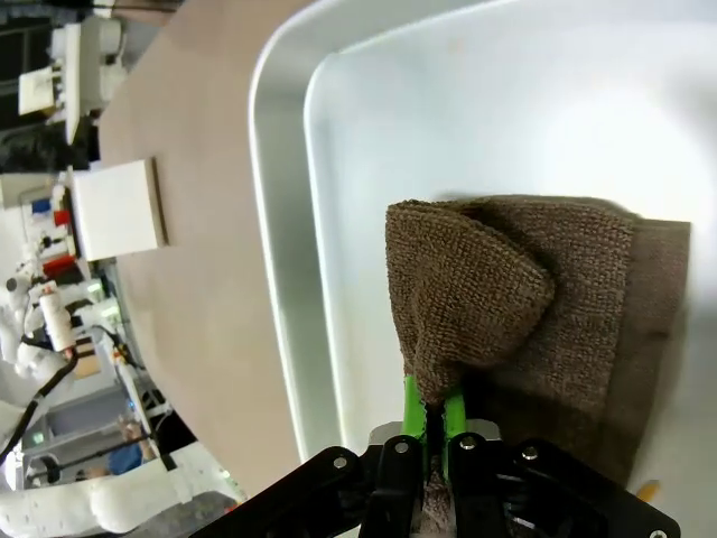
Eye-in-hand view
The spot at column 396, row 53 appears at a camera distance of 14.8 cm.
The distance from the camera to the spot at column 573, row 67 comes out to 10.1 cm.
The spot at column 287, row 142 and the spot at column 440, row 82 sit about 9.2 cm from each other.
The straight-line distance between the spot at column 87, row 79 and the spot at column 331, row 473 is 174.8 cm.
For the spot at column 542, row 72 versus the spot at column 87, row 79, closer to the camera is the spot at column 542, row 72.
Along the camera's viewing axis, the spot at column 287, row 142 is 20.1 cm out.
